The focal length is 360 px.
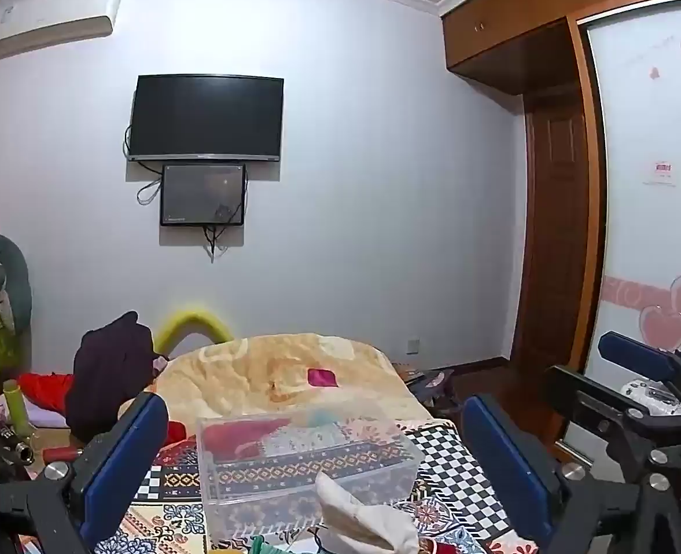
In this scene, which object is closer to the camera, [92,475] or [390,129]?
[92,475]

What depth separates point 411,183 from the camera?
1.981 metres

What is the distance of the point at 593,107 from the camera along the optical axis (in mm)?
1080

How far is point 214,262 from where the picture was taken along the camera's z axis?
1651 mm

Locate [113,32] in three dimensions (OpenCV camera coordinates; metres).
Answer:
(-1.152, -1.312, 1.246)

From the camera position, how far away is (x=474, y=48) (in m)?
1.711

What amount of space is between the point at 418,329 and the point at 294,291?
2.711ft

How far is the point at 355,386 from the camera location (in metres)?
0.978

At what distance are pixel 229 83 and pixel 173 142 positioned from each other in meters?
0.396

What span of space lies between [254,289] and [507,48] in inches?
76.58

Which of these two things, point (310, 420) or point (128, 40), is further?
point (128, 40)

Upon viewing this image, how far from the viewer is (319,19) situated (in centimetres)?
164.1

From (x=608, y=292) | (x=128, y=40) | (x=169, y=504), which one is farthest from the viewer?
(x=128, y=40)

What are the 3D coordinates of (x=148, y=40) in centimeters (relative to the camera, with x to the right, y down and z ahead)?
(-95.2, -124.3, 133.6)

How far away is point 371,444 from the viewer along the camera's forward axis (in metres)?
0.503

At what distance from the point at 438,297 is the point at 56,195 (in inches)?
87.76

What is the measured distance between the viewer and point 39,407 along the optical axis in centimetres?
78.7
